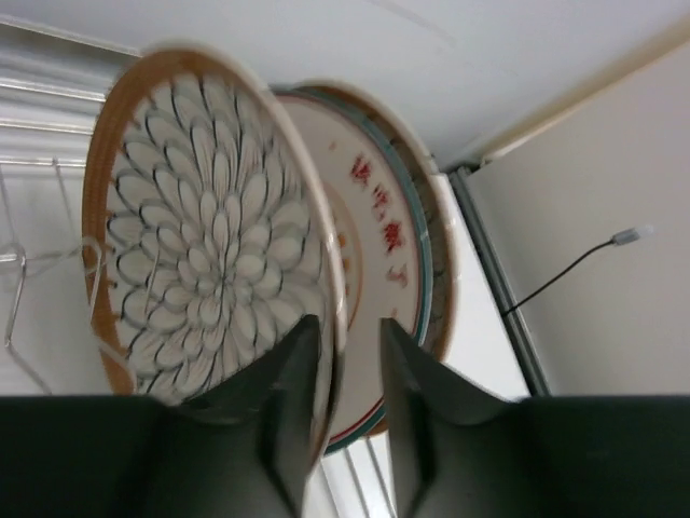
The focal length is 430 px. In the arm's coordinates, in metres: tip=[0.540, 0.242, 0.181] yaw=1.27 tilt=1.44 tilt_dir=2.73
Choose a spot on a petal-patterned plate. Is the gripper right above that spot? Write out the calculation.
Petal-patterned plate: at (348, 96)
Spot straight below the gripper: (167, 414)
Offset right in the picture ≈ -0.002 m
Offset up in the picture ≈ 0.117 m
Picture right, in the arm's axes = (cos(yaw), sin(yaw)) = (cos(1.27), sin(1.27)) = (0.296, 0.955)
Picture up, in the arm's axes = (-sin(yaw), cos(yaw)) = (-0.955, 0.296)
Move = offset right · picture right + offset up · picture up = -0.002 · (0.296, 0.955) + 0.117 · (-0.955, 0.296) = (-0.112, 0.033) m
New position = tip + move = (0.540, 0.242) + (-0.112, 0.033) = (0.428, 0.275) m
Length of the move = √((-0.112)² + 0.033²) = 0.117 m
Lined up (within 0.02 m)? 0.117 ≥ 0.02, so no
